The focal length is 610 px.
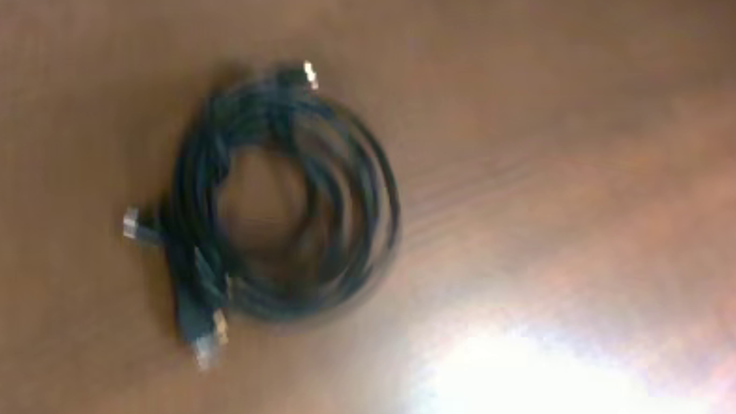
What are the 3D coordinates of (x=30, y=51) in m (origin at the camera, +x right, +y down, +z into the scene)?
(-0.202, -0.094, 0.349)

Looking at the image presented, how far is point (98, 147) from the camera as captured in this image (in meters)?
0.355

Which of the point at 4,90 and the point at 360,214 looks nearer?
the point at 4,90

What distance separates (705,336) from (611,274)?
0.115 m

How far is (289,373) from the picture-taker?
378 millimetres

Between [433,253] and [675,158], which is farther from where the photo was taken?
[675,158]

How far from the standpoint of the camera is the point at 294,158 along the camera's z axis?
0.413 metres

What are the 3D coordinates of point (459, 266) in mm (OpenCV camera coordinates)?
(66, 45, 456)

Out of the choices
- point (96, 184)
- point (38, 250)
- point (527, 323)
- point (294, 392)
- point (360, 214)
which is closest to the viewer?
point (38, 250)

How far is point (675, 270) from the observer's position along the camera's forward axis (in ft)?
1.831

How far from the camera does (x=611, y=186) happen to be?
1.785 feet

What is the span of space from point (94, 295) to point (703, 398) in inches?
19.69

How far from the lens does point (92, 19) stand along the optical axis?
14.60 inches

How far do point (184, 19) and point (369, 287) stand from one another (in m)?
0.217

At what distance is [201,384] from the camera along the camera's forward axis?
13.82 inches

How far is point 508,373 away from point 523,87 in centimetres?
23.1

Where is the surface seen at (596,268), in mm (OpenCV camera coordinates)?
(183, 51, 517)

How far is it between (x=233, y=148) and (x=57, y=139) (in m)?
0.106

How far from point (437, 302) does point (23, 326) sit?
10.68 inches

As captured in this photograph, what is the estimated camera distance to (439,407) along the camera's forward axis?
42.2cm

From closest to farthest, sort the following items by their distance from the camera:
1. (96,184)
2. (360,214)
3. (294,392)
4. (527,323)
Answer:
(96,184) < (294,392) < (360,214) < (527,323)

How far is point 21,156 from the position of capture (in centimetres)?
33.3

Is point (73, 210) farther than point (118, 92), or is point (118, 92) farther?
point (118, 92)
